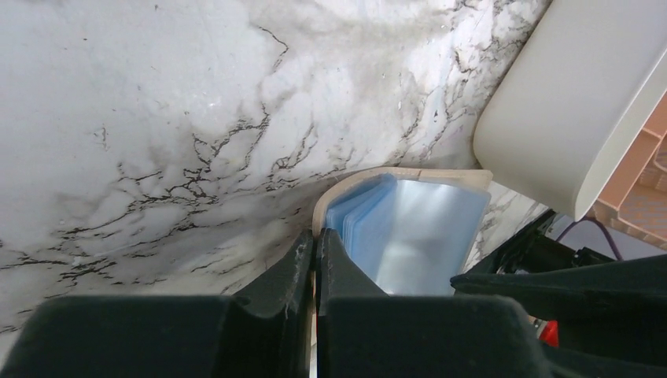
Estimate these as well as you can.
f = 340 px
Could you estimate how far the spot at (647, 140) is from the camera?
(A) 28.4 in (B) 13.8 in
B
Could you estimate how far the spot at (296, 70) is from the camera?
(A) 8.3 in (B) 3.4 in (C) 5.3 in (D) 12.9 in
C
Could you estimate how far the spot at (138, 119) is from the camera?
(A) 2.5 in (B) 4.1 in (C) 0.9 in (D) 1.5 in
B
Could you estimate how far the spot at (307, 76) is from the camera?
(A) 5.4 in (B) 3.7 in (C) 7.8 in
A
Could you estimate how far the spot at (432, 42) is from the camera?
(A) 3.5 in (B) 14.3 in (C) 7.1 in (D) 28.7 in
C
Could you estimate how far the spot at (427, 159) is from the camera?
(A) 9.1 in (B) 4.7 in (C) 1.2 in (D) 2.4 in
A
